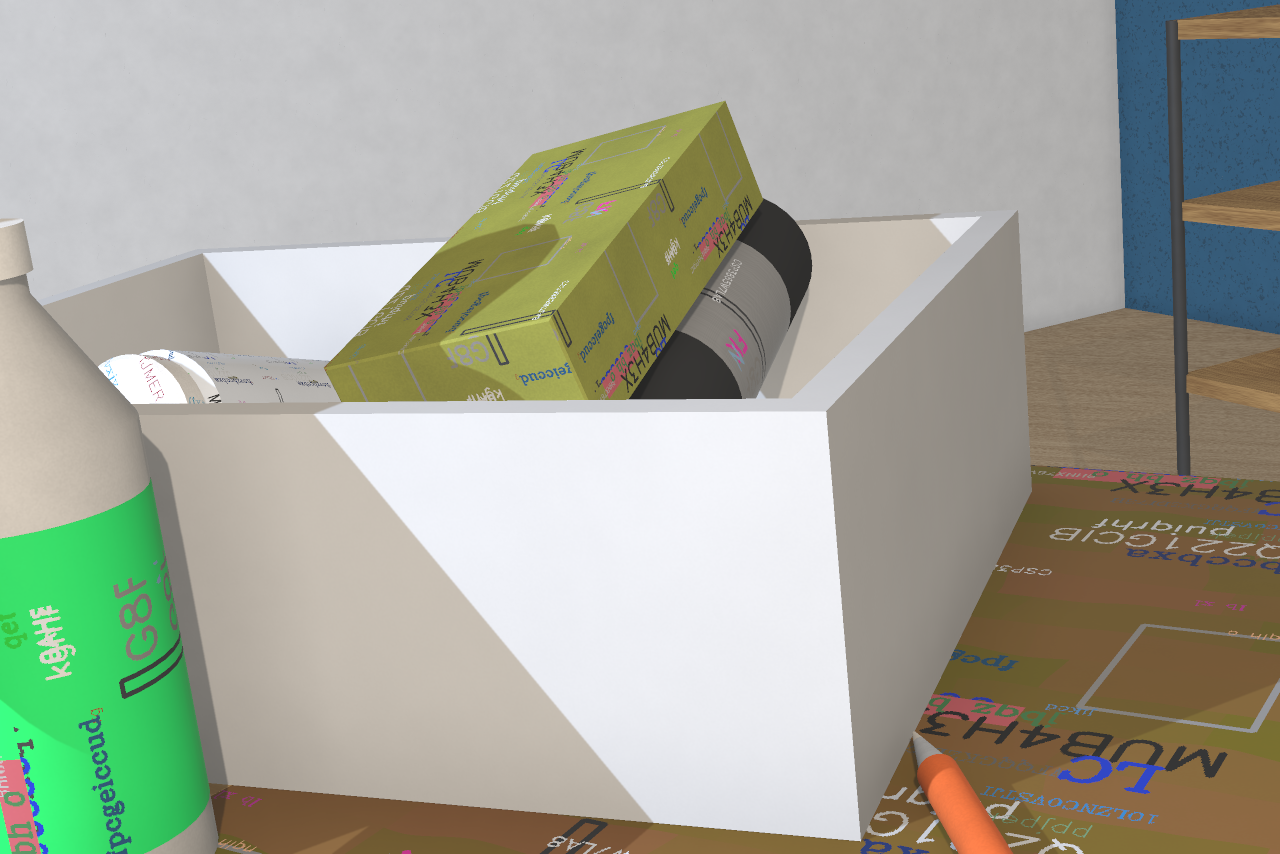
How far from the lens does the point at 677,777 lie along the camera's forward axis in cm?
47.8

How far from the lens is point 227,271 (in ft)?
2.722

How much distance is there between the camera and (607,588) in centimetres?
46.9

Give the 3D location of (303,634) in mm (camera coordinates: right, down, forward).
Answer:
(-100, 61, 511)

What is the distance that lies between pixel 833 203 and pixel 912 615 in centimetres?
309.9

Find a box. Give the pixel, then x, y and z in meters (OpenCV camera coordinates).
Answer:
[564, 272], at (-0.024, -0.049, 0.546)

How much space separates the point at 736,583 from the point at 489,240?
8.03 inches

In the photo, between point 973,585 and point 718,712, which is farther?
point 973,585

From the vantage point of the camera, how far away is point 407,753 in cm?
50.9

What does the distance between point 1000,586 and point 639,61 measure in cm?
277.2

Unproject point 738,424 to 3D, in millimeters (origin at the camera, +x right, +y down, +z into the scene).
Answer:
(25, -1, 441)

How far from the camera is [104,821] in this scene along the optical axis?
0.460 meters

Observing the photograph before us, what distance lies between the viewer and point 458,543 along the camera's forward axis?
482mm

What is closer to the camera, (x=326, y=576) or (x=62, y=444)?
(x=62, y=444)

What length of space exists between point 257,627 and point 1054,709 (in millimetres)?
243

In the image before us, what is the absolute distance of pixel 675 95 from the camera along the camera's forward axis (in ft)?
10.968

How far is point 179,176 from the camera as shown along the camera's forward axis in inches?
115.35

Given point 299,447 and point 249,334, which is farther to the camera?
point 249,334
